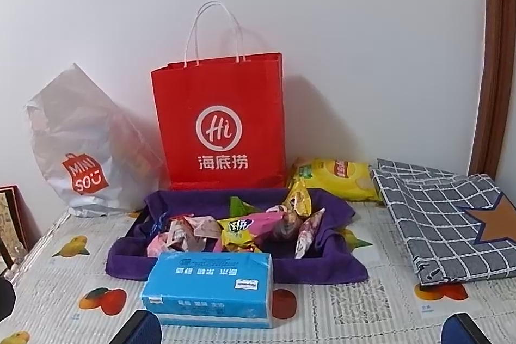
What's the straight distance from the blue tissue pack at <187, 289> over to the purple cloth-lined tray at <329, 262>, in cm? Leave out the unit.
=> 19.1
To pick up the blue tissue pack, how wide is it across, in cm? Leave out the unit.
=> 9.3
Tell which is farther away: the purple cloth-lined tray or the white plastic bag at <93, 156>.
=> white plastic bag
